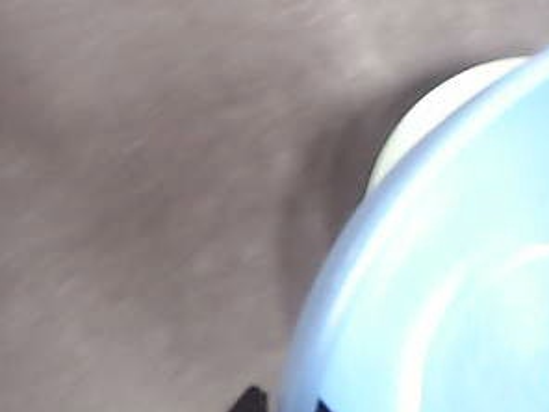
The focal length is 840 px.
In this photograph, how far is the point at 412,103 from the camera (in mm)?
393

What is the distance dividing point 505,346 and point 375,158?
22.7 cm

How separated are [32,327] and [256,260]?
0.092m

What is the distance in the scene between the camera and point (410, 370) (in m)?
0.152

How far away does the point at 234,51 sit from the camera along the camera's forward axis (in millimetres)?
377

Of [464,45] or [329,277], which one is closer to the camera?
[329,277]

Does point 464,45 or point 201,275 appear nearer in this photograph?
point 201,275

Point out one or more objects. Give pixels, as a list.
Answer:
- plate (434,117)

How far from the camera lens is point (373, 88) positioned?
39.0cm

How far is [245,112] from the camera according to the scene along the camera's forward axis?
36.9 centimetres

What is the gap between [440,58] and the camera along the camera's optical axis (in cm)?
40.5

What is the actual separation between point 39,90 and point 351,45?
0.143m

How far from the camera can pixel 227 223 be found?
1.146 feet

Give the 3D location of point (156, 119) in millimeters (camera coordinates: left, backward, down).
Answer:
(50, -356, -37)

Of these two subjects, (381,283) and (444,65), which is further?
(444,65)

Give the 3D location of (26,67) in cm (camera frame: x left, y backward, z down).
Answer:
(10.2, -34.9, -5.7)

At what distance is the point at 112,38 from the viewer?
0.364m

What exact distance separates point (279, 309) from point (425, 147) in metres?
0.242
